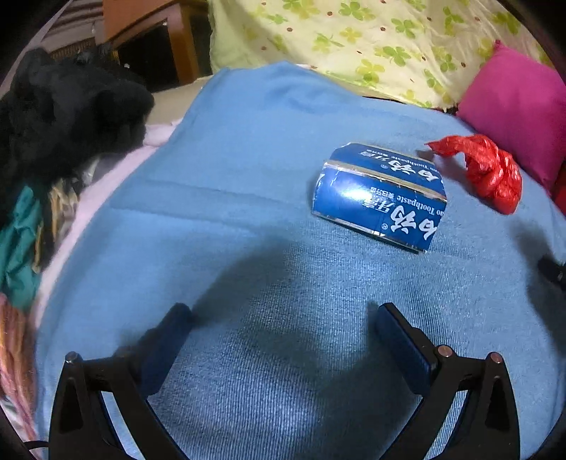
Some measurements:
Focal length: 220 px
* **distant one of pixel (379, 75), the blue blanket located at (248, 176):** pixel (379, 75)
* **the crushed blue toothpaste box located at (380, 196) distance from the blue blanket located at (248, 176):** 12 centimeters
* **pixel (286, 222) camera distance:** 16 centimeters
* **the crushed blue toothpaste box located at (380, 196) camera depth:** 13 centimeters
